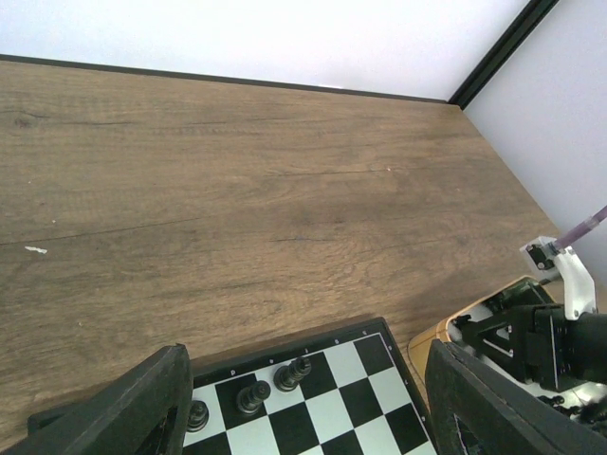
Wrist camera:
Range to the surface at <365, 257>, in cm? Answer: It's about 42.2 centimeters away.
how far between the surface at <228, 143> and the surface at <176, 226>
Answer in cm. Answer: It's about 13.8 centimeters.
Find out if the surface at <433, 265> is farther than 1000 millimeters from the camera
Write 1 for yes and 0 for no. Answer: 0
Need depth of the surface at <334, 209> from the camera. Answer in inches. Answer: The surface at <334, 209> sits about 17.6 inches away.
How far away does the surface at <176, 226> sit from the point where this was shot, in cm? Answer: Roughly 35.1 centimeters from the viewpoint.
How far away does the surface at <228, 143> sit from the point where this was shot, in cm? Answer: It's 44.2 centimeters away.
